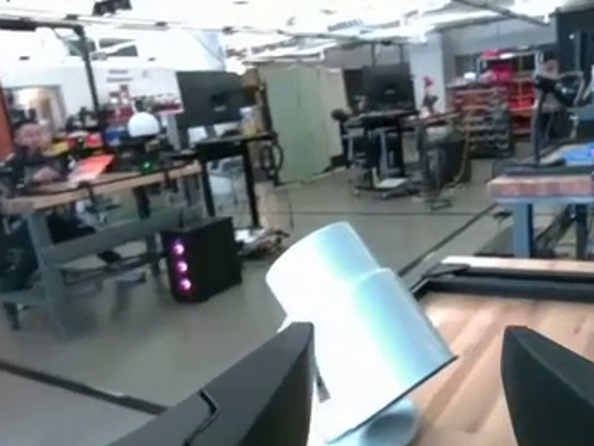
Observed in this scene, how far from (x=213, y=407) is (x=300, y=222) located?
5238 millimetres

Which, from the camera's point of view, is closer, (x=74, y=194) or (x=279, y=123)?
(x=74, y=194)

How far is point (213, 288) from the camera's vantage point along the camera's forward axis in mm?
4056

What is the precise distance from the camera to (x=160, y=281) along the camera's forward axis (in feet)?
15.490

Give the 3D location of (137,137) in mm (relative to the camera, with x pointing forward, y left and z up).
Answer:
(4329, 1170, 632)

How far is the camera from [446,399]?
1.709ft

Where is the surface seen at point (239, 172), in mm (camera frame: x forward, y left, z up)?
(5613, 551, 488)

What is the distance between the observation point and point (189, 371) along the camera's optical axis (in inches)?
115.06

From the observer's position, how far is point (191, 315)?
12.339 ft

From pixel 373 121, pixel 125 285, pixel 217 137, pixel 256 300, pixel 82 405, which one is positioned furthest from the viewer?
pixel 373 121

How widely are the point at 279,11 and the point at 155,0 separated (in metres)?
1.295

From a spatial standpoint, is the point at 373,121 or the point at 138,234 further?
the point at 373,121

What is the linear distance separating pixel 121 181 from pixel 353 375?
3.391 metres

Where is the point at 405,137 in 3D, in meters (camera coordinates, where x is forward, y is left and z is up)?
(6.145, -1.229, 0.959)

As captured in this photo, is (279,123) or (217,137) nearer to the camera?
(217,137)

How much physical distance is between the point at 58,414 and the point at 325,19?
16.623 feet

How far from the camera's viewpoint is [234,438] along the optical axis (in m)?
0.062

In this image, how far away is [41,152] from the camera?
3.765 metres

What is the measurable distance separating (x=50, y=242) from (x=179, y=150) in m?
1.339

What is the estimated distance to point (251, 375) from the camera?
0.080m

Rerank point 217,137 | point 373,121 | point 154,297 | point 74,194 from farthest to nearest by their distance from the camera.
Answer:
point 373,121 → point 217,137 → point 154,297 → point 74,194

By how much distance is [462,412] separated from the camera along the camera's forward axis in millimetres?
493

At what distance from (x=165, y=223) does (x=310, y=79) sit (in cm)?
283.3
